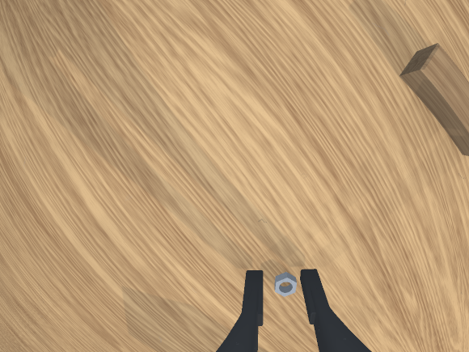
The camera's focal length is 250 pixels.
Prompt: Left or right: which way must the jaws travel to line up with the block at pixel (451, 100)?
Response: right

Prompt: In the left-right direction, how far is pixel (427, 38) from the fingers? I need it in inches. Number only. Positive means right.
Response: 3.6

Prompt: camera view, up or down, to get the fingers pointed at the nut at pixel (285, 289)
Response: down

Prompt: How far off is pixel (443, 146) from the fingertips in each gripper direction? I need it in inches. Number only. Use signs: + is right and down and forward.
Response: (4.1, -3.2, 0.3)

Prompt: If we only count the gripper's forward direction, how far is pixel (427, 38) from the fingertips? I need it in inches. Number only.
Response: 0.3

